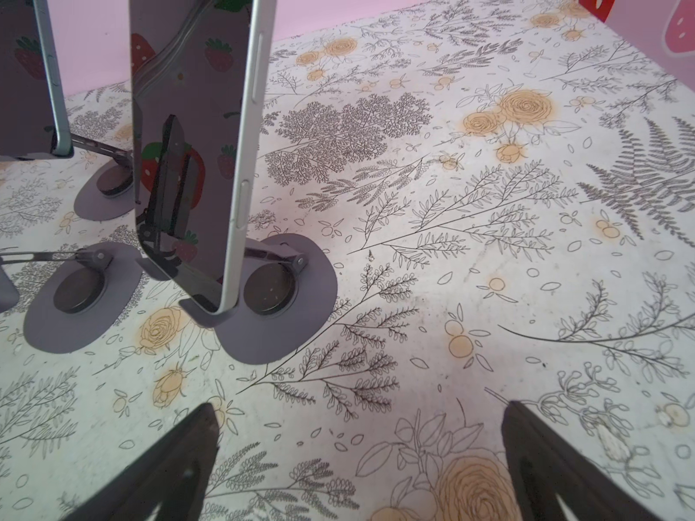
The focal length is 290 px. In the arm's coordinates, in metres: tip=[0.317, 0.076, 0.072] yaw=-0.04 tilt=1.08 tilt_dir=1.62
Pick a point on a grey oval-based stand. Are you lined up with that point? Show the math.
Grey oval-based stand: at (56, 331)
Going straight down, the gripper lands at: (376, 435)
Error right in the image ~ -0.222 m
Error up in the image ~ 0.062 m
Image right, in the arm's axes = (cos(yaw), sin(yaw)) = (cos(-0.04), sin(-0.04)) = (0.999, -0.040)
Image up, in the arm's axes = (-sin(yaw), cos(yaw)) = (0.040, 0.999)
Move = error right * image right + error up * image up = -0.222 * (0.999, -0.040) + 0.062 * (0.040, 0.999) = (-0.219, 0.071) m
New position = tip + move = (0.317, 0.076) + (-0.219, 0.071) = (0.098, 0.147) m
Distance to move = sqrt((-0.219)**2 + 0.071**2) = 0.230 m
Lined up (within 0.02 m)? 0.230 >= 0.02, so no
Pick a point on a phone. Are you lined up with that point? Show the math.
Phone: at (198, 42)
Going straight down, the gripper lands at: (376, 435)
Error right in the image ~ -0.040 m
Error up in the image ~ 0.094 m
Image right, in the arm's axes = (cos(yaw), sin(yaw)) = (cos(-0.04), sin(-0.04)) = (0.999, -0.040)
Image up, in the arm's axes = (-sin(yaw), cos(yaw)) = (0.040, 0.999)
Move = error right * image right + error up * image up = -0.040 * (0.999, -0.040) + 0.094 * (0.040, 0.999) = (-0.036, 0.096) m
New position = tip + move = (0.317, 0.076) + (-0.036, 0.096) = (0.281, 0.172) m
Distance to move = sqrt((-0.036)**2 + 0.096**2) = 0.103 m
Lined up (within 0.02 m)? 0.103 >= 0.02, so no
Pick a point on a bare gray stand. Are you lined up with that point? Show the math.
Bare gray stand: at (259, 339)
Going straight down, the gripper lands at: (376, 435)
Error right in the image ~ -0.070 m
Error up in the image ~ 0.049 m
Image right, in the arm's axes = (cos(yaw), sin(yaw)) = (cos(-0.04), sin(-0.04)) = (0.999, -0.040)
Image up, in the arm's axes = (-sin(yaw), cos(yaw)) = (0.040, 0.999)
Move = error right * image right + error up * image up = -0.070 * (0.999, -0.040) + 0.049 * (0.040, 0.999) = (-0.068, 0.052) m
New position = tip + move = (0.317, 0.076) + (-0.068, 0.052) = (0.249, 0.128) m
Distance to move = sqrt((-0.068)**2 + 0.052**2) = 0.086 m
Lined up (within 0.02 m)? 0.086 >= 0.02, so no
